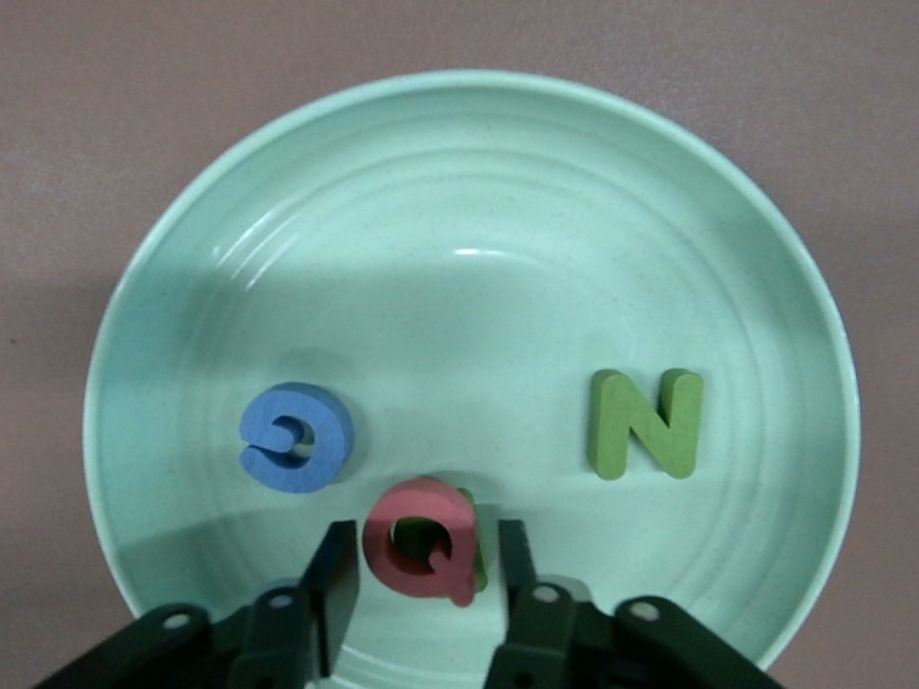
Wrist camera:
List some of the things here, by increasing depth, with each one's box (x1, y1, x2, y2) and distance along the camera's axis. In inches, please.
light green plate: [85, 72, 859, 689]; 6.0 in
green foam letter: [589, 369, 704, 479]; 6.0 in

